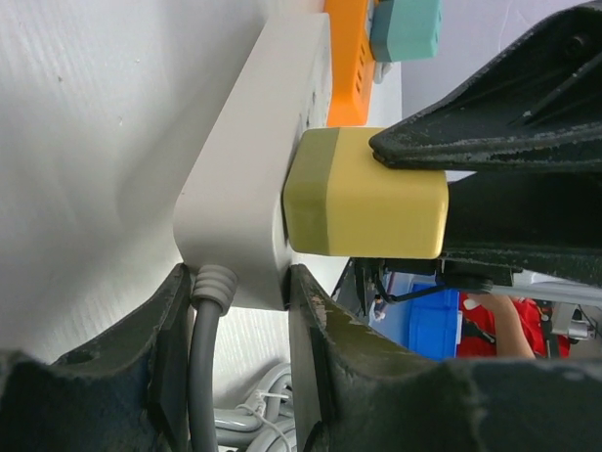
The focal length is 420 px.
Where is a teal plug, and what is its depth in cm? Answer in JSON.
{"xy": [408, 17], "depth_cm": 30.3}
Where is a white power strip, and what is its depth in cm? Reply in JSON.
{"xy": [229, 229], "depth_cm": 12.0}
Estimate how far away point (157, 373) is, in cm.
7.8
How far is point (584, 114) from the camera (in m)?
0.111
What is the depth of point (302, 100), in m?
0.152
